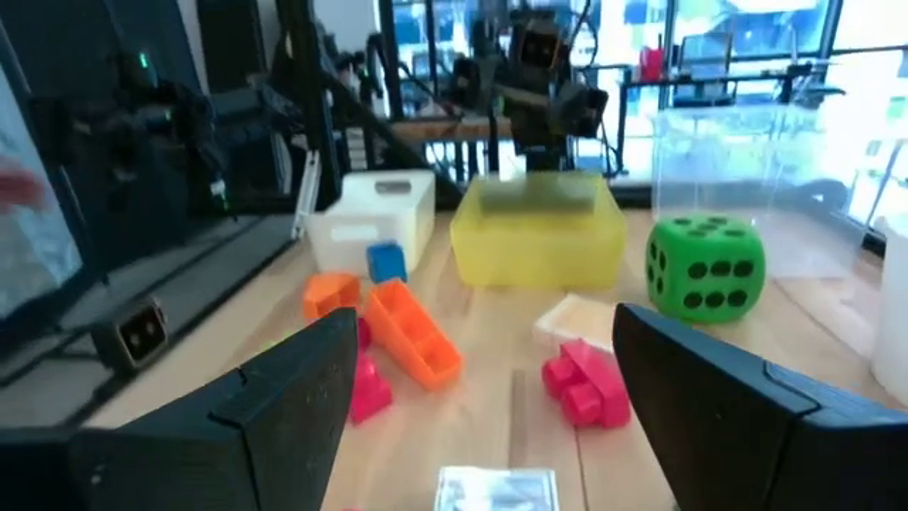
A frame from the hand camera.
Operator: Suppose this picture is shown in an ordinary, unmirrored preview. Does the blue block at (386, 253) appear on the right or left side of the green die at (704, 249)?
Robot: Left
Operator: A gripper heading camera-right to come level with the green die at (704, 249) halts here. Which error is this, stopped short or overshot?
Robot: Stopped short
